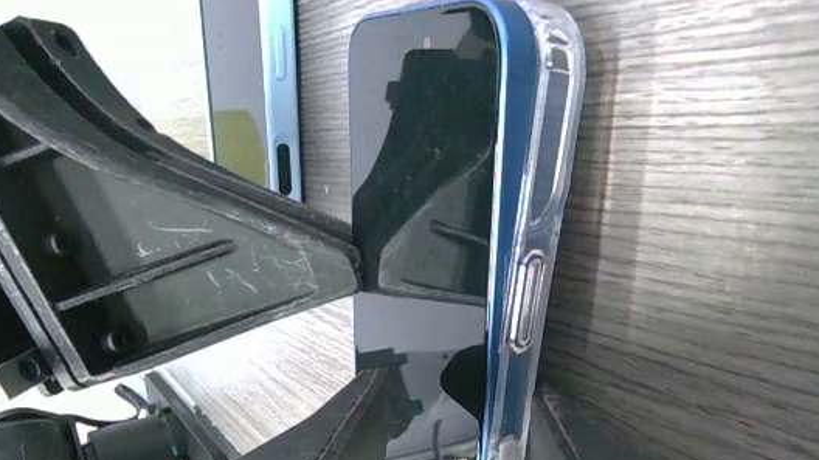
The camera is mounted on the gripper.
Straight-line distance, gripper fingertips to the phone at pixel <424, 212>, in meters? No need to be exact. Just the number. 0.04
